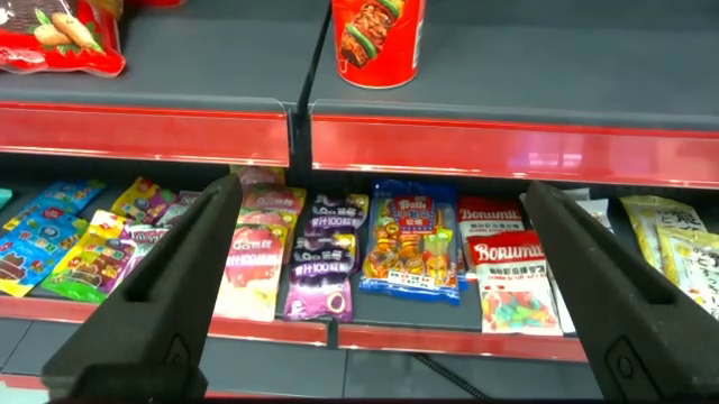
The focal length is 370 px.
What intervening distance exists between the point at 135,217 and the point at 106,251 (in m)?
0.079

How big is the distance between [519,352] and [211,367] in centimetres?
70.9

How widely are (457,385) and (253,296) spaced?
1.893 ft

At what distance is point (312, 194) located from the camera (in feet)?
2.379

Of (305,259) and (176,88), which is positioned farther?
(305,259)

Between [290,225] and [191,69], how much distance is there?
0.393m

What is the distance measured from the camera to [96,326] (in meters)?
0.072

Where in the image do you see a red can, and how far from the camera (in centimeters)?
(379, 43), 25.0 centimeters

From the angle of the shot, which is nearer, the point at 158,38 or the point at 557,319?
the point at 158,38

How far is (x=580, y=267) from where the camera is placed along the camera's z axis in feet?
0.326

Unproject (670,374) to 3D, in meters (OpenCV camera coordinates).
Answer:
(0.059, 0.031, 0.070)

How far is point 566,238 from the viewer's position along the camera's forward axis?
0.346 ft

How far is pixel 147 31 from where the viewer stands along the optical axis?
348mm

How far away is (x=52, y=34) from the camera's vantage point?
0.287 meters

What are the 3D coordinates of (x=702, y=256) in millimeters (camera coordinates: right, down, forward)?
(583, 78, 629)

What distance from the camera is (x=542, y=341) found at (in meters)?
0.571

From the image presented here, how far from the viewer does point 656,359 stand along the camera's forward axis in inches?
2.89
